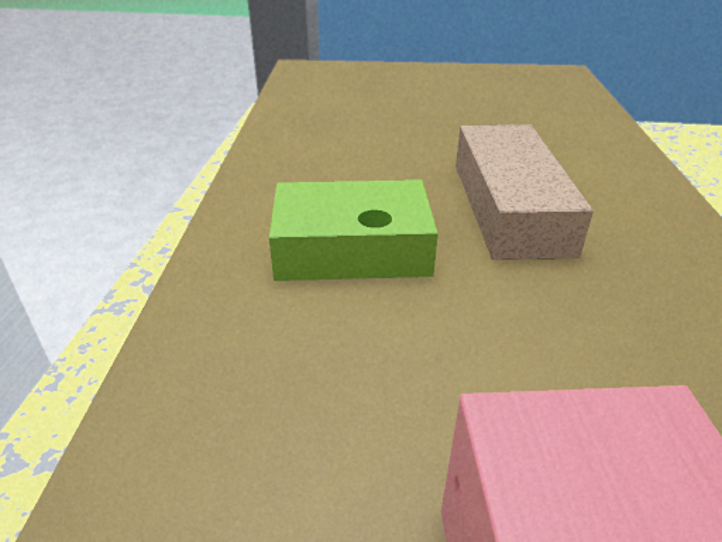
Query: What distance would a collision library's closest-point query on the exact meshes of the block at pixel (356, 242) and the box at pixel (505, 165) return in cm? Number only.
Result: 3.2
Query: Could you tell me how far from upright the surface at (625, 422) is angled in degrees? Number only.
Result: 90
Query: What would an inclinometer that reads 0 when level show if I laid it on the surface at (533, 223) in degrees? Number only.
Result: 90
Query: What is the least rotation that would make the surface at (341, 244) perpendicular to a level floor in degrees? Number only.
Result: 0
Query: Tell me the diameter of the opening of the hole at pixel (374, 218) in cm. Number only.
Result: 1.7
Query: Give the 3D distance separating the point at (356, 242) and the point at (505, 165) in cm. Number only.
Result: 10.4
